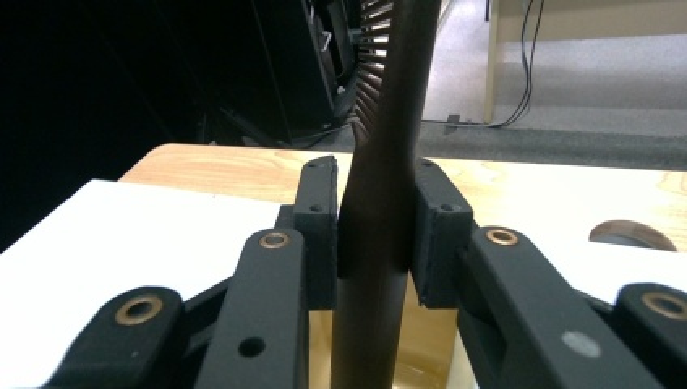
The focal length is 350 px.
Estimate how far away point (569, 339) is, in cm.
5.0
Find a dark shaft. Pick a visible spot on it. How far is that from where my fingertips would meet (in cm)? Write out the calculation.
Where the fingertips would meet: pixel (370, 214), depth ≈ 11.2 cm
Dark shaft: pixel (378, 206), depth ≈ 8.7 cm
Ahead = object depth - fingertip depth = 8.7 - 11.2 = -2.5 cm
Right of the fingertips ≈ 0.0 cm
Down from the fingertips ≈ -0.3 cm
Distance = sqrt(ahead^2 + right^2 + down^2) = sqrt((-2.5)^2 + 0.0^2 + (-0.3)^2) = 2.5 cm
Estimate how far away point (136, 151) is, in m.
1.17
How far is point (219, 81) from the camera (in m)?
1.30
